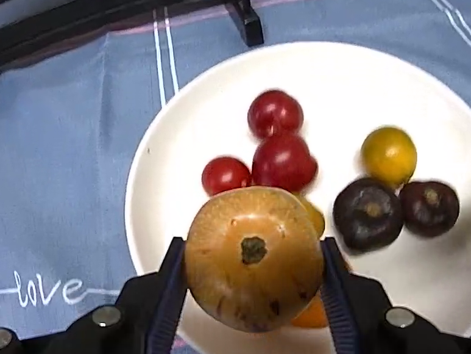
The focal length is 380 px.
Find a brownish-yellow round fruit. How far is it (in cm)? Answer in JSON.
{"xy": [254, 266], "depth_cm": 10.1}
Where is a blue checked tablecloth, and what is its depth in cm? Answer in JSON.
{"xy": [20, 153], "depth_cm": 29.1}
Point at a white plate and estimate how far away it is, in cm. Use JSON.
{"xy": [373, 68], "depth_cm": 29.0}
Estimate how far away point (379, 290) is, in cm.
8.9
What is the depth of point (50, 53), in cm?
37.1
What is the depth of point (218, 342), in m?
0.18
